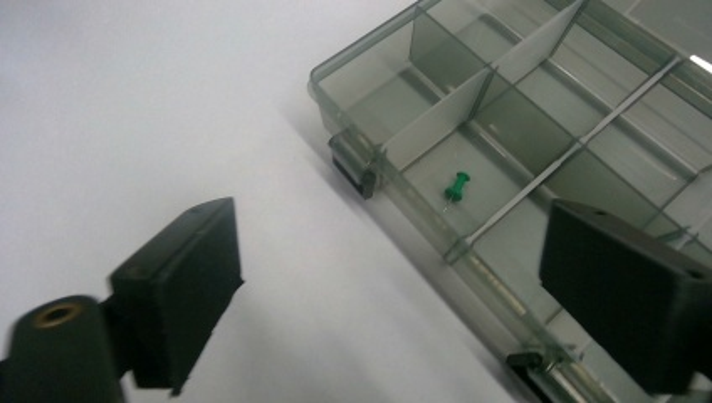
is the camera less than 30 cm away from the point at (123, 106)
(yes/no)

yes

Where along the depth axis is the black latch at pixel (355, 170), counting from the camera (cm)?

16.0 cm

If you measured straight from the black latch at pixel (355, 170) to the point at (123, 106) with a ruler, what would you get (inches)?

5.7 in

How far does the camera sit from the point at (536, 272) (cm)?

16.6 cm

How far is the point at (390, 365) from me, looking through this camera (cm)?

15.5 cm

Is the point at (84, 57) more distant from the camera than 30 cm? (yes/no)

no

